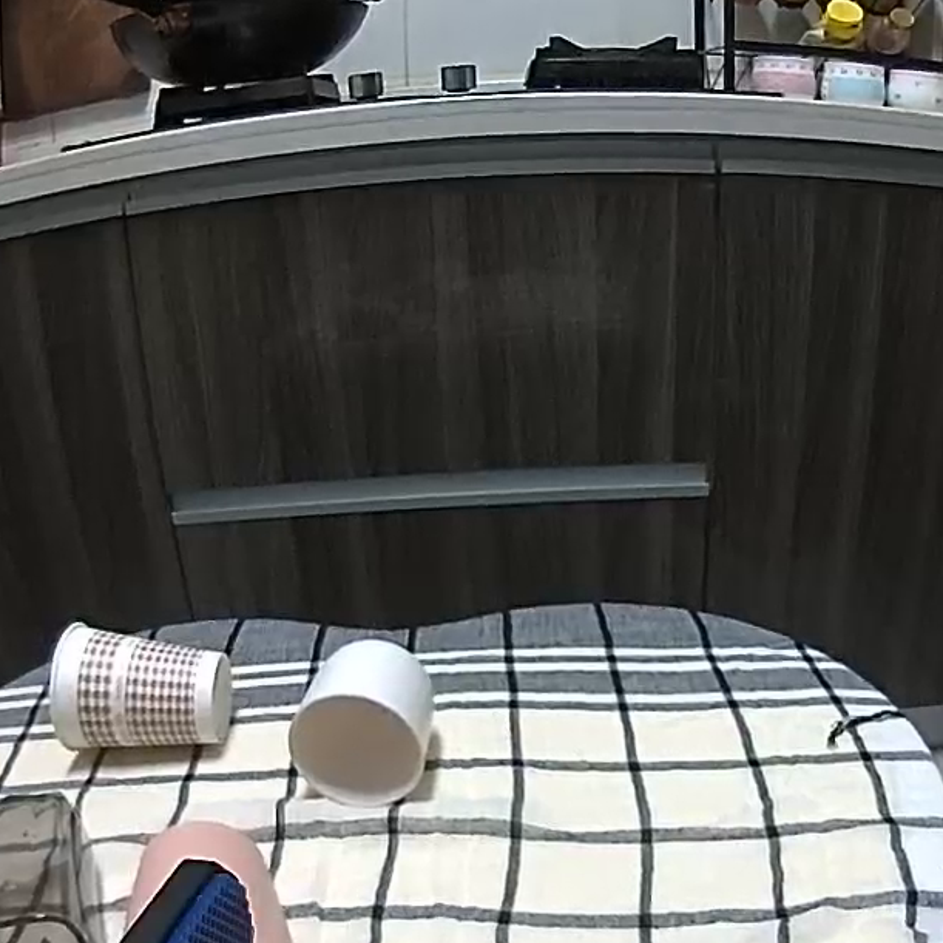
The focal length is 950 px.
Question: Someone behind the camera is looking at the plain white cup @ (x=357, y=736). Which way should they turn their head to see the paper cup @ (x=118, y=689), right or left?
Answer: left

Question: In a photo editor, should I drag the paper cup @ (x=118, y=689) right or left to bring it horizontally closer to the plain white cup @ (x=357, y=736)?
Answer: right

